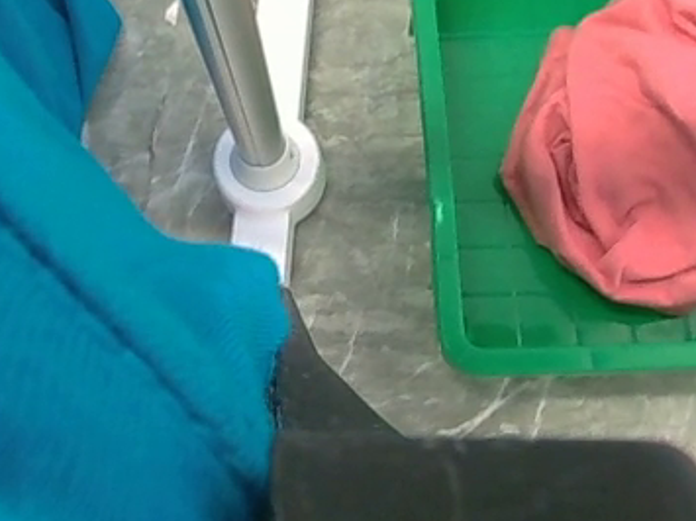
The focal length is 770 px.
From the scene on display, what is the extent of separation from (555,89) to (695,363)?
157mm

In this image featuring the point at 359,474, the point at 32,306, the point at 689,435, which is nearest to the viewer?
the point at 359,474

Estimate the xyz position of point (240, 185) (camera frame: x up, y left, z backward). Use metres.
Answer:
(0.039, 0.056, -0.391)

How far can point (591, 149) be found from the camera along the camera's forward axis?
39.2 centimetres

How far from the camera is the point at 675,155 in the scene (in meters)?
0.382

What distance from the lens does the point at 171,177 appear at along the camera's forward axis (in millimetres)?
422

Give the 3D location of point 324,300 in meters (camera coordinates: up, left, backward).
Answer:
(-0.020, 0.013, -0.405)

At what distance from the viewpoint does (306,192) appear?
394 mm

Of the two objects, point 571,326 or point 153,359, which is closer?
point 153,359

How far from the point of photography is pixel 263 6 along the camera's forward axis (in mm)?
429

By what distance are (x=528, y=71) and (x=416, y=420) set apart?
205mm

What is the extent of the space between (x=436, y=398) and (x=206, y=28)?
0.221 metres

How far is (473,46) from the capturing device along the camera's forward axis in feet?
1.463

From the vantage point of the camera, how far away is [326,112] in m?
0.435

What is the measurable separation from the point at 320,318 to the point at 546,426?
122mm

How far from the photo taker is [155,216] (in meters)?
0.416

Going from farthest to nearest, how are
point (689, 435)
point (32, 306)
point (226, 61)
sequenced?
point (689, 435) → point (226, 61) → point (32, 306)

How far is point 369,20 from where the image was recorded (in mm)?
451

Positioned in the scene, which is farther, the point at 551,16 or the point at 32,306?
the point at 551,16

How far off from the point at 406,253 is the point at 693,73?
16.5 centimetres

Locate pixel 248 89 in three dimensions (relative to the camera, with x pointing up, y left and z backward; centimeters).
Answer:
(6.8, 4.0, -30.1)

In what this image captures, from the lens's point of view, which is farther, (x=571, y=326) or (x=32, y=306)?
(x=571, y=326)
